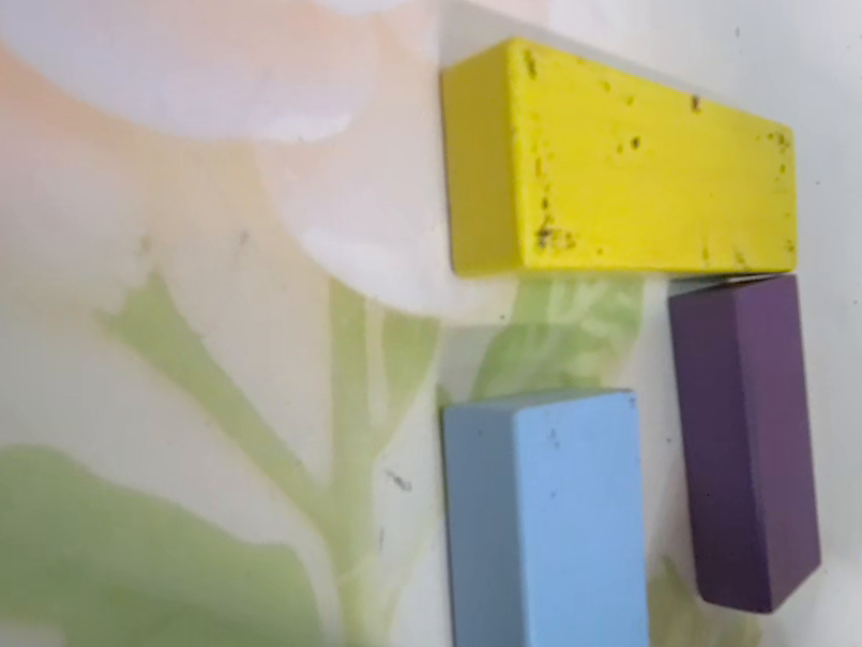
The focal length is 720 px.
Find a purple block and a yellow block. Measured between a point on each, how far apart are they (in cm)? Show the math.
Purple block: pixel (739, 360), depth ≈ 13.9 cm
Yellow block: pixel (610, 172), depth ≈ 10.9 cm
Offset in the image plane ≈ 4.1 cm
Depth offset = 13.9 - 10.9 = 3.0 cm
Straight-line distance = sqrt(offset in the image plane^2 + depth offset^2) = sqrt(4.1^2 + 3.0^2) = 5.1 cm
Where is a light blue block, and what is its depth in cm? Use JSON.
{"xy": [539, 454], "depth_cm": 9.8}
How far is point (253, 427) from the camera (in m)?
0.084
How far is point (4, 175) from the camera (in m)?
0.068
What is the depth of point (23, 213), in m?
0.069
